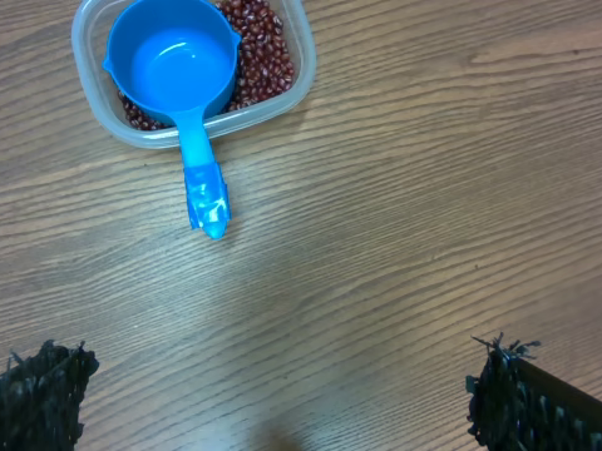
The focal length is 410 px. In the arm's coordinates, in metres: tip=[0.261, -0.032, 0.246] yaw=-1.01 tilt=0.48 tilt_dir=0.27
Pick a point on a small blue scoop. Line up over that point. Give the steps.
Small blue scoop: pixel (171, 57)
Spot straight below the gripper: (242, 273)
Offset right in the image ≈ -0.059 m
Offset up in the image ≈ 0.173 m
Image right, in the arm's axes = (cos(yaw), sin(yaw)) = (cos(-1.01), sin(-1.01)) = (0.532, -0.847)
Image up, in the arm's axes = (-sin(yaw), cos(yaw)) = (0.847, 0.532)
Move = offset right · image right + offset up · image up = -0.059 · (0.532, -0.847) + 0.173 · (0.847, 0.532) = (0.115, 0.142) m
New position = tip + move = (0.261, -0.032) + (0.115, 0.142) = (0.376, 0.110) m
Distance to move = √(0.115² + 0.142²) = 0.183 m
Lined up before moving (within 0.02 m)? 0.183 ≥ 0.02, so no
